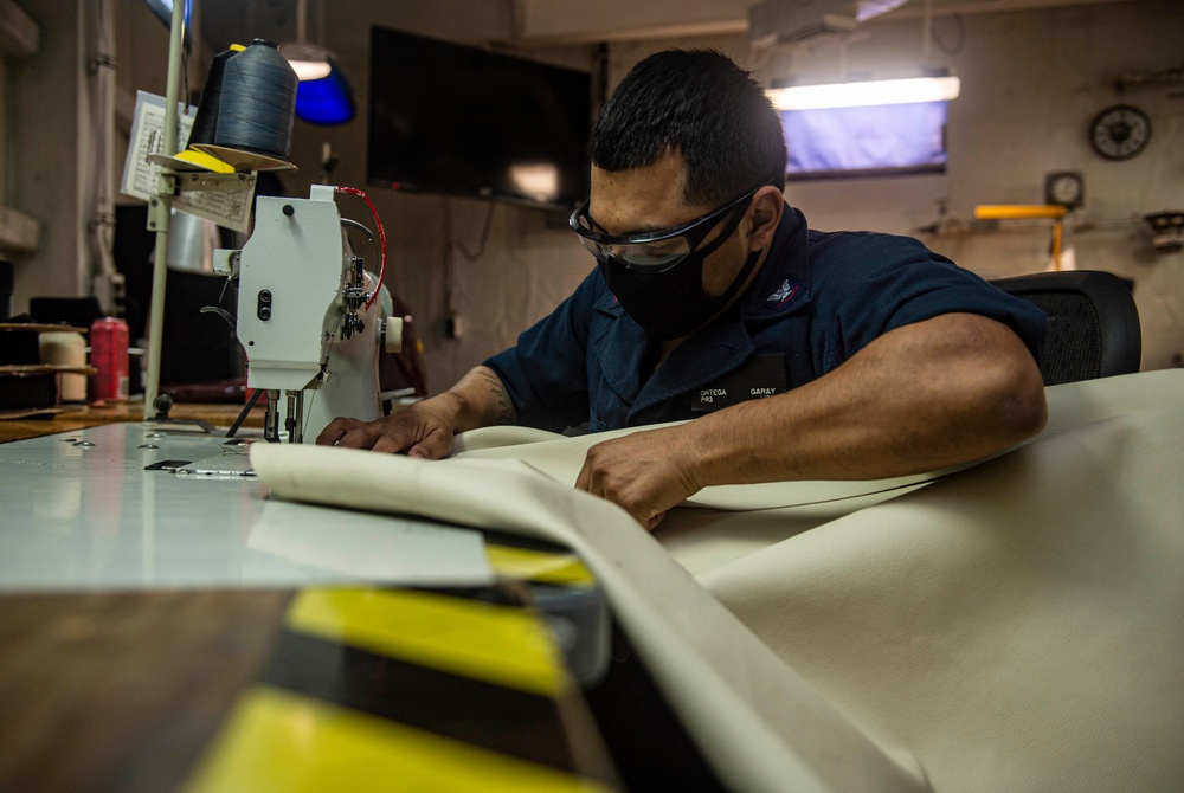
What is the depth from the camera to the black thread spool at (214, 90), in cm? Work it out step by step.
Edges: (234, 44), (200, 144)
Real span parallel to the image plane: about 17.5 cm
Apparent span = sqrt((234 - 200)^2 + (144 - 44)^2) = 106 px
Focal length: about 830 px
Distance from the camera = focal length * real span / apparent span = 830 * 17.5 / 106 = 137.0 cm
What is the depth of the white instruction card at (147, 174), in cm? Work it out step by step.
Edges: (130, 141), (254, 183)
Real span parallel to the image plane: about 27.7 cm
Apparent span = sqrt((254 - 130)^2 + (183 - 141)^2) = 131 px
Distance from the camera = focal length * real span / apparent span = 830 * 27.7 / 131 = 175.5 cm
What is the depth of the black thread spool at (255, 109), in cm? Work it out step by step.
Edges: (266, 41), (251, 154)
Real span parallel to the image plane: about 17.6 cm
Apparent span = sqrt((266 - 251)^2 + (154 - 41)^2) = 114 px
Distance from the camera = focal length * real span / apparent span = 830 * 17.6 / 114 = 128.1 cm
